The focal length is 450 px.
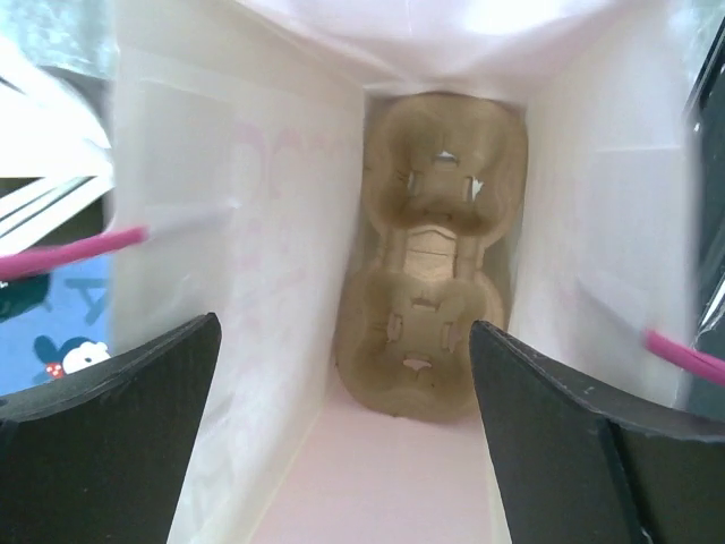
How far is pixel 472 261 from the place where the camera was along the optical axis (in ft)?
0.95

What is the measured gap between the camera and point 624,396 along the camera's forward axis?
0.275 feet

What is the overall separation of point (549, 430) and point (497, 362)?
1.30 inches

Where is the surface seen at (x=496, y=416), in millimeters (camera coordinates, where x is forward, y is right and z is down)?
(119, 37, 38)

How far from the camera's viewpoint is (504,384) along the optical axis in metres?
0.11

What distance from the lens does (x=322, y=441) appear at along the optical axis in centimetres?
25.9

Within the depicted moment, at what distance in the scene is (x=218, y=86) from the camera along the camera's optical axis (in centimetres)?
13.4

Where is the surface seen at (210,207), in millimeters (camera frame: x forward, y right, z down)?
(140, -48, -21)

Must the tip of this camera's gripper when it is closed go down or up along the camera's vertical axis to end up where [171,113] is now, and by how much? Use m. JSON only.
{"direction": "up", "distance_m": 0.060}

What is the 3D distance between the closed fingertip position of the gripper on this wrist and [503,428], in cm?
6.0

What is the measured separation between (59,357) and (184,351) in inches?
17.24

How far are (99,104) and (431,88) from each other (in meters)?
0.20

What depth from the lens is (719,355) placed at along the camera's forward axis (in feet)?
1.09

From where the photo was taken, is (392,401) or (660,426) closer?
(660,426)

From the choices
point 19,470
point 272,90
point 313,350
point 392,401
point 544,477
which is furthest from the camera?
point 392,401

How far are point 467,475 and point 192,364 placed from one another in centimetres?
17.9

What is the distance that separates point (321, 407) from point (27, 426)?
232mm

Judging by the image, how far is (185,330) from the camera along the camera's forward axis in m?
0.13

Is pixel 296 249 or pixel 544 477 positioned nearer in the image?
pixel 544 477

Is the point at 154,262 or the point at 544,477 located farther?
the point at 154,262

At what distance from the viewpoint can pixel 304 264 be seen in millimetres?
224

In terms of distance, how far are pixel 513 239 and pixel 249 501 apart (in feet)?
0.72

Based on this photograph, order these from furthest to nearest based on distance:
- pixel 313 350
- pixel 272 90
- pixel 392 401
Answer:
pixel 392 401, pixel 313 350, pixel 272 90

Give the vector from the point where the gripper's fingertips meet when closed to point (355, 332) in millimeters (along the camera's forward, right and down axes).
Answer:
(150, 2, 21)

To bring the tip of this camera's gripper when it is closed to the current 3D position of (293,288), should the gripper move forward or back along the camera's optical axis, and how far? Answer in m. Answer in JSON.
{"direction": "forward", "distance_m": 0.067}

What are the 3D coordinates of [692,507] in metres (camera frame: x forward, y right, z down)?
(0.054, 0.041, 0.028)

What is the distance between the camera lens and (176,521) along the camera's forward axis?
0.451 feet
